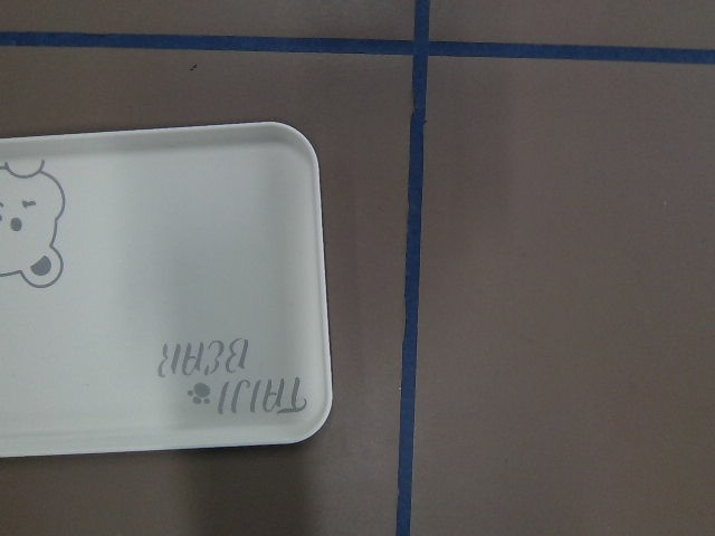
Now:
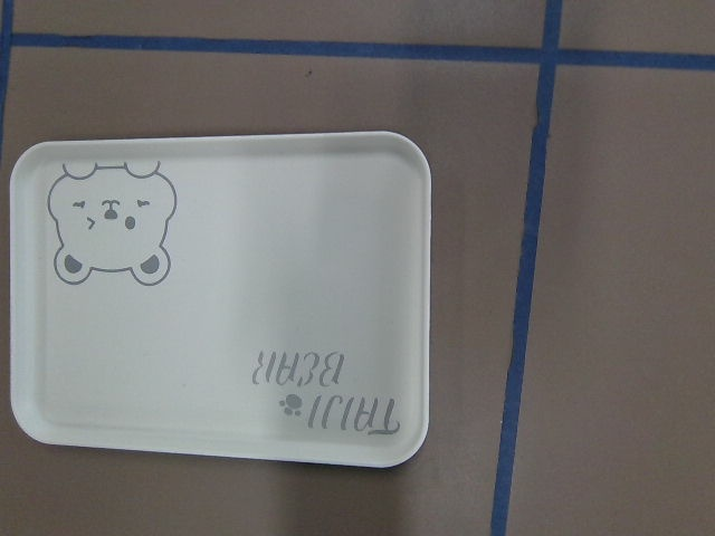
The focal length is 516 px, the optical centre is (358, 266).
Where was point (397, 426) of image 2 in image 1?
[304, 402]
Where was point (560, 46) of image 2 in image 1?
[430, 38]
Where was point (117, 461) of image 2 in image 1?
[22, 470]
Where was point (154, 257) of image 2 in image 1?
[45, 258]
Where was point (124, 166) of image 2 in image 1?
[5, 167]
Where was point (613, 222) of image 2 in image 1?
[486, 198]
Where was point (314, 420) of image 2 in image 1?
[223, 406]
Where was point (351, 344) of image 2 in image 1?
[254, 329]
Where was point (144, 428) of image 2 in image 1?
[48, 433]
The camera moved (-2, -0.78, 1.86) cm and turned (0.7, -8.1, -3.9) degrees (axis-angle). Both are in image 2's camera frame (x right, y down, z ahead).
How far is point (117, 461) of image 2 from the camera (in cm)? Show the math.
Match in image 1: (22, 470)
Lens distortion: small
Without the rotation = (22, 470) rotated by (-0.7, 8.1, 3.9) degrees = (105, 442)
Parallax in y = 442 - 461 = -19 px
Pixels from centre = 442 - 266 = 176 px
Depth = (focal length * move down - pixels from centre * move ahead) / parallax = (516 * (-0.78) - 176 * 1.86) / (-19) = (-402.48 - 327.36) / (-19) = -729.84 / (-19) = 38.4 cm
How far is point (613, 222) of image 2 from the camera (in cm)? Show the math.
Match in image 1: (486, 198)
Lens distortion: small
Without the rotation = (486, 198) rotated by (-0.7, 8.1, 3.9) degrees = (571, 213)
Parallax in x = 571 - 613 = -42 px
Pixels from centre = 571 - 358 = 213 px
Depth = (focal length * move right - pixels from centre * move ahead) / parallax = (516 * (-2) - 213 * 1.86) / (-42) = (-1032 - 396.18) / (-42) = -1428.18 / (-42) = 34.0 cm
